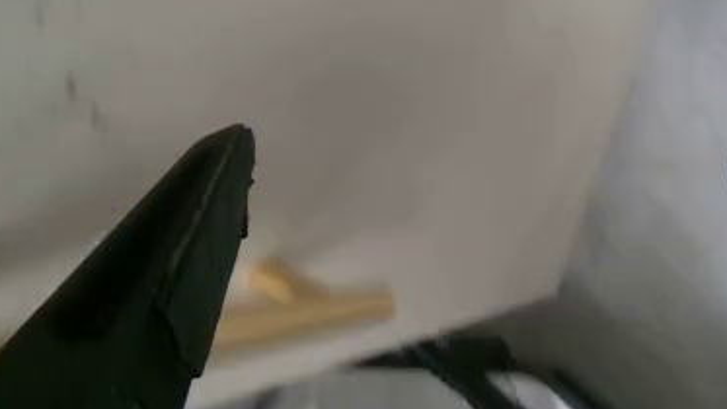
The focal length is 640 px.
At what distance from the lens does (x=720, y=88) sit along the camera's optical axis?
0.65 m

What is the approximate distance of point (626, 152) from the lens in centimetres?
69.6

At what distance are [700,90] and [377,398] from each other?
0.47 metres

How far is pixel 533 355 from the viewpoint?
745 millimetres

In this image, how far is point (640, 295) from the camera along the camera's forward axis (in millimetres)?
679

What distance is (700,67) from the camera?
2.162 ft

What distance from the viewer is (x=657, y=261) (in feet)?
2.20

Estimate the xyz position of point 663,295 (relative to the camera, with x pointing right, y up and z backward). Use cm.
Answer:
(32.6, -10.0, -66.7)

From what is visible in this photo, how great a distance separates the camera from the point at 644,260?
0.68 metres

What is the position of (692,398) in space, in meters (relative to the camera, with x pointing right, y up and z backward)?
(0.347, -0.206, -0.647)

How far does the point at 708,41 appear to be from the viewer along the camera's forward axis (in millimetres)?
656

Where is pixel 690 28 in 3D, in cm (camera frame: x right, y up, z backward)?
(36.6, 19.7, -66.6)

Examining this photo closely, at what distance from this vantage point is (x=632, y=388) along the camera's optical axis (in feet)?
2.23
